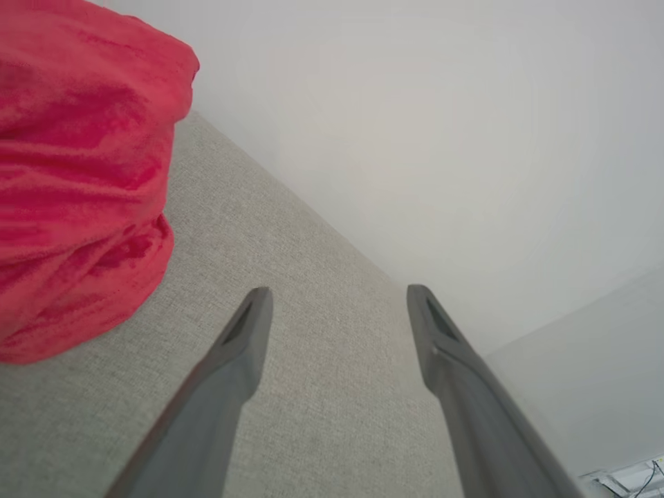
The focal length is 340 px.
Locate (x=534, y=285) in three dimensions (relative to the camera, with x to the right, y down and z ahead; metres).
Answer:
(0.409, 0.074, 0.668)

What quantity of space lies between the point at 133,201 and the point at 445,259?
0.568 meters

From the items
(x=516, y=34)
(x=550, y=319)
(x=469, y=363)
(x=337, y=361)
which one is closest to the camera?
(x=469, y=363)

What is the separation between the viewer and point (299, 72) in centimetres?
47.1

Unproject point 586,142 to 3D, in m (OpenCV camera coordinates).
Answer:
(0.398, -0.167, 0.501)

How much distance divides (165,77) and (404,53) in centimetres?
37.6

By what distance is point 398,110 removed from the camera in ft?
1.607

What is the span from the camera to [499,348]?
0.779m

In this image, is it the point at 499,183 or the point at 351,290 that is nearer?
the point at 351,290

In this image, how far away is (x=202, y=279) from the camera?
23.7 centimetres

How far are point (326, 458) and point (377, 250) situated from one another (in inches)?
17.56

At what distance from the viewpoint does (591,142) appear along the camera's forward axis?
0.502m

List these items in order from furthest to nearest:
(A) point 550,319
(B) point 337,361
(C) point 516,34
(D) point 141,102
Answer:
(A) point 550,319 > (C) point 516,34 > (B) point 337,361 > (D) point 141,102

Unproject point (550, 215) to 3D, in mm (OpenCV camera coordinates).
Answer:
(386, -59, 577)

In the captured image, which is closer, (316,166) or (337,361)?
(337,361)

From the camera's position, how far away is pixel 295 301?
285 mm

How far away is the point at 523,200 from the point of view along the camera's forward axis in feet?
1.849

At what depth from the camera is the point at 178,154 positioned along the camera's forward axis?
1.016 feet

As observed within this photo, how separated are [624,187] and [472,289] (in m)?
0.314

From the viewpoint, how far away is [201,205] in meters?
0.284

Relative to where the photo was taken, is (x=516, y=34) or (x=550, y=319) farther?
(x=550, y=319)

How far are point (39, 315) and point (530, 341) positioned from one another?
2.847 feet

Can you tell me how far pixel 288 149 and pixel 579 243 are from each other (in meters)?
0.557
